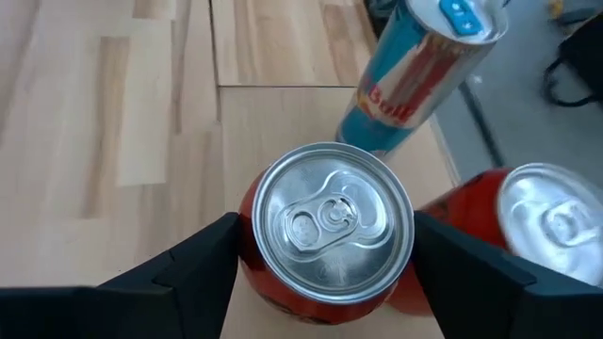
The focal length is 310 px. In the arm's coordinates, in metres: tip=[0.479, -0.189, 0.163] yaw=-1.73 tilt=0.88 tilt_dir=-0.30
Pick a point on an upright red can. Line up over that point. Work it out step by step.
Upright red can: pixel (324, 234)
Spot straight below the gripper: (328, 222)
Gap right in the image ~ -0.004 m
Gap up in the image ~ -0.009 m
Image right, in the arm's axes = (cos(yaw), sin(yaw)) = (cos(-1.73), sin(-1.73)) = (-0.159, -0.987)
Image up, in the arm's axes = (-sin(yaw), cos(yaw)) = (0.987, -0.159)
Move = gap right * image right + gap up * image up = -0.004 * (-0.159, -0.987) + (-0.009) * (0.987, -0.159) = (-0.008, 0.005) m
Goal = tip + move = (0.479, -0.189) + (-0.008, 0.005) = (0.471, -0.184) m
Distance to move = sqrt((-0.008)**2 + 0.005**2) = 0.009 m
Lined up to begin with (within 0.02 m)? 0.009 < 0.02, so yes
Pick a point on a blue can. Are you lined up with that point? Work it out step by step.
Blue can: pixel (414, 80)
Spot straight below the gripper: (328, 222)
Gap right in the image ~ 0.051 m
Gap up in the image ~ 0.083 m
Image right, in the arm's axes = (cos(yaw), sin(yaw)) = (cos(-1.73), sin(-1.73)) = (-0.159, -0.987)
Image up, in the arm's axes = (-sin(yaw), cos(yaw)) = (0.987, -0.159)
Move = gap right * image right + gap up * image up = 0.051 * (-0.159, -0.987) + 0.083 * (0.987, -0.159) = (0.074, -0.064) m
Goal = tip + move = (0.479, -0.189) + (0.074, -0.064) = (0.553, -0.253) m
Distance to move = sqrt(0.074**2 + (-0.064)**2) = 0.098 m
Lined up (within 0.02 m)? 0.098 >= 0.02, so no
